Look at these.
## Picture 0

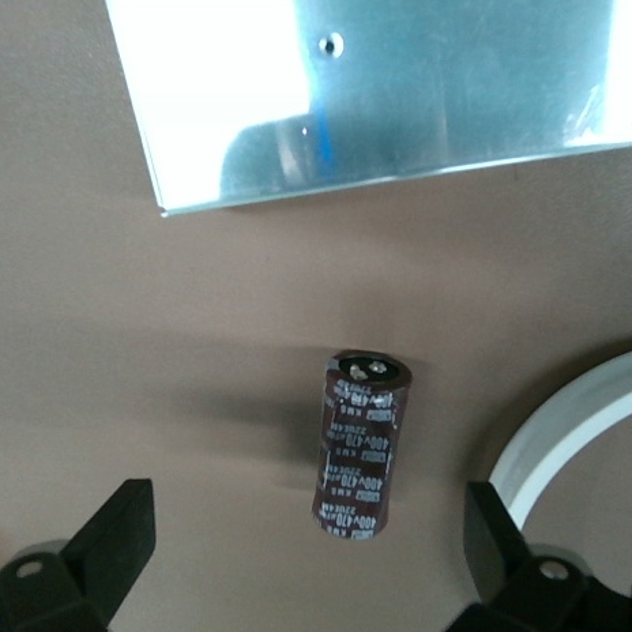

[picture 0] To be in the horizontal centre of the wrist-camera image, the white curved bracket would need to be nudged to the left.
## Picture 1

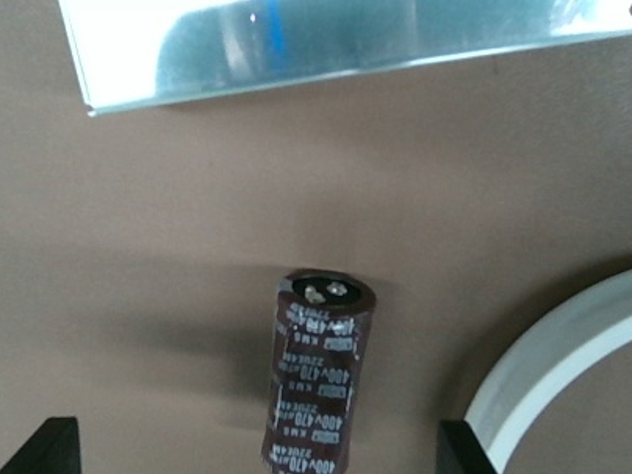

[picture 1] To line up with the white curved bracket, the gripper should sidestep right.
